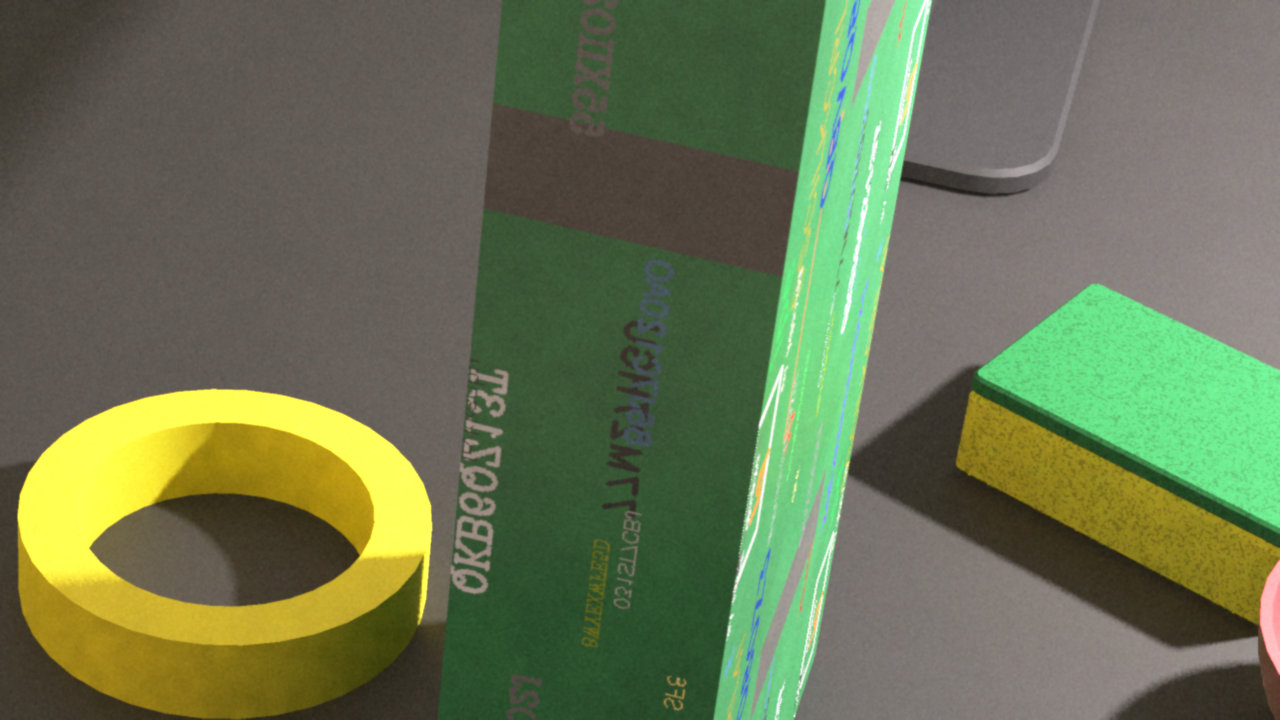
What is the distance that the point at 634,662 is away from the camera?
0.605 m

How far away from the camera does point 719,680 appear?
602 mm

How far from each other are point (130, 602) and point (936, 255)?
1.041ft

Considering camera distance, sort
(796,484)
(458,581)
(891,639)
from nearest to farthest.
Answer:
(458,581) < (796,484) < (891,639)

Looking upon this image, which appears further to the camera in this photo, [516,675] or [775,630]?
[775,630]

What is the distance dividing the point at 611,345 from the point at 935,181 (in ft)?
1.557

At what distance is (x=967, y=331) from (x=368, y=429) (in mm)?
206

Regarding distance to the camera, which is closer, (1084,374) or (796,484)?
(796,484)

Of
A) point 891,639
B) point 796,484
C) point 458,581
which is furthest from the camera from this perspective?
point 891,639

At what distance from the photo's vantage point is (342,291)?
946 millimetres

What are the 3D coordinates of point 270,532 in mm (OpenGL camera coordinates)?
(-99, -46, -851)

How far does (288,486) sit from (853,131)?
29.2cm

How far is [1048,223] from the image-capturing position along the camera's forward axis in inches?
40.09

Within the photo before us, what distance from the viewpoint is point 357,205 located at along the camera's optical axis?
98.5 centimetres

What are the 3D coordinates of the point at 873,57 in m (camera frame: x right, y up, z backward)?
(0.045, 0.059, -0.617)

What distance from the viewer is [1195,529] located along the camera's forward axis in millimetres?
859

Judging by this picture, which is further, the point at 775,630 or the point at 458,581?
the point at 775,630

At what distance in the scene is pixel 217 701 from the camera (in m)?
0.786

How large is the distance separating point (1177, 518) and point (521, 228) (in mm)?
352

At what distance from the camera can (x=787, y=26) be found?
522 millimetres

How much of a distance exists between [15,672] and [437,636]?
107 mm

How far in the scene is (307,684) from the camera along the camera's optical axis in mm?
791

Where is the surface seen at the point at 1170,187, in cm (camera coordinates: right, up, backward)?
(17.4, 5.7, -104.4)
